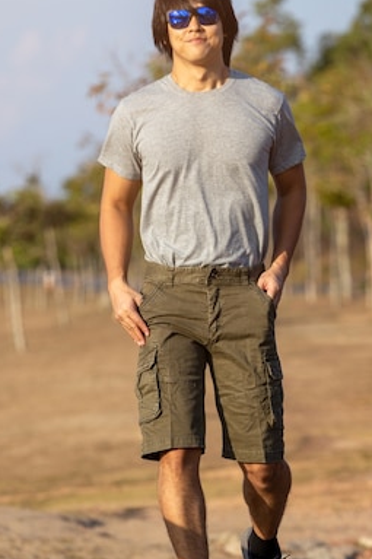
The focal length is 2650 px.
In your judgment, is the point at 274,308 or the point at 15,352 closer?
the point at 274,308

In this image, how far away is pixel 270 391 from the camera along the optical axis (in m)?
8.40

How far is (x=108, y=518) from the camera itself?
2164 centimetres

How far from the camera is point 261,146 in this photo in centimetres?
846

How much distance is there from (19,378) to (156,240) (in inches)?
1739

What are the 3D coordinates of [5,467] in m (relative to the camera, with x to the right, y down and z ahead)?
(-2.06, 2.14, 30.18)

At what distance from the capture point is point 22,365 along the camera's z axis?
193 feet

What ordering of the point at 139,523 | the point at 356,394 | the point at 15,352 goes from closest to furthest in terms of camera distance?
1. the point at 139,523
2. the point at 356,394
3. the point at 15,352

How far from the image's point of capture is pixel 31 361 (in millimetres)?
60714

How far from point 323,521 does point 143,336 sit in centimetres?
1269

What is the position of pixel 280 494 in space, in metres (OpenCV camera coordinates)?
(0.31, 0.70, 8.70)

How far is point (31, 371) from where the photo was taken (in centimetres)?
5513

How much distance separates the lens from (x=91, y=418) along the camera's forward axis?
37773 millimetres

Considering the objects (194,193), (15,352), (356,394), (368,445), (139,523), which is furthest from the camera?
(15,352)

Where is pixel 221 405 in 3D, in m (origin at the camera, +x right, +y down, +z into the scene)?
(0.11, 0.41, 8.57)

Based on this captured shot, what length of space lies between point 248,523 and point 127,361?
33.9 metres

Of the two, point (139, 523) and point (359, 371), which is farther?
point (359, 371)

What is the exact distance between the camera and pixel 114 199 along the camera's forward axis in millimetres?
8774

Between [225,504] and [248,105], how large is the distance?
1474 centimetres

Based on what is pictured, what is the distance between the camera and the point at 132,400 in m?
41.6

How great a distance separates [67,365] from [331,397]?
16.6 metres

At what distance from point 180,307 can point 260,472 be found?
25.0 inches

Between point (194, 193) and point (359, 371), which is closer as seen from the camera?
point (194, 193)
